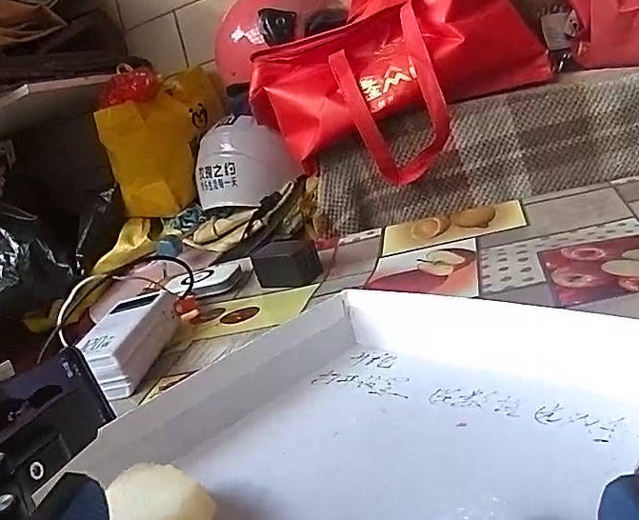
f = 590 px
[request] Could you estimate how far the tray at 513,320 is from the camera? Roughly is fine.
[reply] Estimated at 32cm.
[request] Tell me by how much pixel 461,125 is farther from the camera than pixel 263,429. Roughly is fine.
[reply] Approximately 42cm.
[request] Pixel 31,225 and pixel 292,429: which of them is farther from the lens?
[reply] Pixel 31,225 lies farther out.
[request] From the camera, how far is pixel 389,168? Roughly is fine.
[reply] 78cm.
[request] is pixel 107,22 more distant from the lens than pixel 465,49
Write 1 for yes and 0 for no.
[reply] 1
